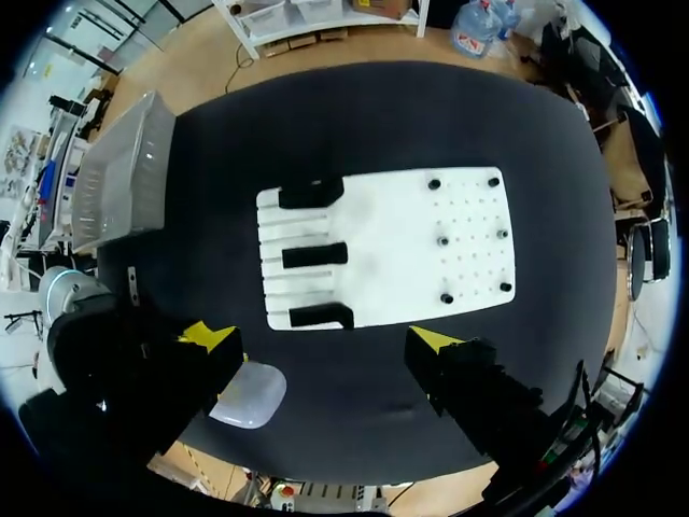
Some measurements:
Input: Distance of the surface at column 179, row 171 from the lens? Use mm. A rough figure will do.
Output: 281 mm
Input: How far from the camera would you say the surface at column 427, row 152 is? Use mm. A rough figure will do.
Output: 228 mm
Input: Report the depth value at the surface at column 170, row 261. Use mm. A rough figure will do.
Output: 281 mm
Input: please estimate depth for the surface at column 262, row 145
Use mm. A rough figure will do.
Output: 260 mm
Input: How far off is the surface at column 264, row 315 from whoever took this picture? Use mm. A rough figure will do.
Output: 256 mm
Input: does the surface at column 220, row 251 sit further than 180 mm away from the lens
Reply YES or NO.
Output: YES
